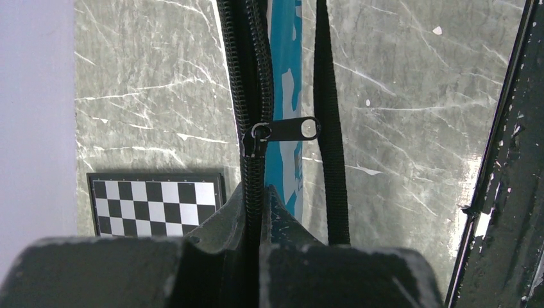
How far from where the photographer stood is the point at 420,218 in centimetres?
34.1

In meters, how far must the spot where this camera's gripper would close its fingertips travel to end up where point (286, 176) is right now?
0.032

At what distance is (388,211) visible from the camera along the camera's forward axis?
35.4 cm

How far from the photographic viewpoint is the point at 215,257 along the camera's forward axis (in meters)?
0.043

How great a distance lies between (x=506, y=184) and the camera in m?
0.301

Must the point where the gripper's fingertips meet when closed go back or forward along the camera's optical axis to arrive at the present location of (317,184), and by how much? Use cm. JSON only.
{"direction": "forward", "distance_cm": 23.8}

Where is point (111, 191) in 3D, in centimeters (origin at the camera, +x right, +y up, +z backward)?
(-30.3, -6.8, -52.4)

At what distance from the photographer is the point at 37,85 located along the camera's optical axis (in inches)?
19.91

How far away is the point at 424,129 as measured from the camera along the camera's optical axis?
327 millimetres

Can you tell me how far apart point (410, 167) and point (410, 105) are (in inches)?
2.94

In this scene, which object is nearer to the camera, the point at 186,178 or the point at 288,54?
the point at 288,54

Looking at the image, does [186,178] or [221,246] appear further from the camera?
[186,178]

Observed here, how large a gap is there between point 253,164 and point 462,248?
34.3 cm

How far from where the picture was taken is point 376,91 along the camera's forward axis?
0.342 m

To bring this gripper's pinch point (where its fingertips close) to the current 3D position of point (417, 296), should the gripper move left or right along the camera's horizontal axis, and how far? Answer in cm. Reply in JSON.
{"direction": "right", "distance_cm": 2.2}

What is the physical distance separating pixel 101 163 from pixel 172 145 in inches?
7.63

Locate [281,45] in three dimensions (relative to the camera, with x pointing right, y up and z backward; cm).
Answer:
(0.6, 6.1, -15.3)

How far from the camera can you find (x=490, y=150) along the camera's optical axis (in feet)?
0.998

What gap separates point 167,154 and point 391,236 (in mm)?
376

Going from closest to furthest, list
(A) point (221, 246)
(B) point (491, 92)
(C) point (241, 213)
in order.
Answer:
(A) point (221, 246) → (C) point (241, 213) → (B) point (491, 92)

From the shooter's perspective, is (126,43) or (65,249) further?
(126,43)

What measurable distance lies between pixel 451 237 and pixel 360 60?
0.242 metres

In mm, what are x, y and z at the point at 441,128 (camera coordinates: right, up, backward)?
(198, 32, -320)

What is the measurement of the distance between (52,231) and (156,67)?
42.2 cm

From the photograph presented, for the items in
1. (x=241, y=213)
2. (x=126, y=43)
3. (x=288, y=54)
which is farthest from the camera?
(x=126, y=43)

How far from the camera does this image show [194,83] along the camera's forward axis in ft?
1.460

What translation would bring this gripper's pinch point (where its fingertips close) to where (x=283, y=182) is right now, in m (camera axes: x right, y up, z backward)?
(0.014, 0.001, -0.022)
